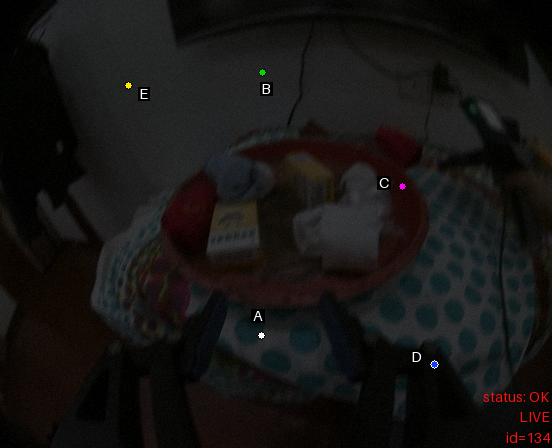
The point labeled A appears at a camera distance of 157 mm.
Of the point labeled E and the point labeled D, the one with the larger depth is the point labeled E.
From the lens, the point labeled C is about 242 mm away.
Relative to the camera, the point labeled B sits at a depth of 409 mm.
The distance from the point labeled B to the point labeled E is 467 mm.
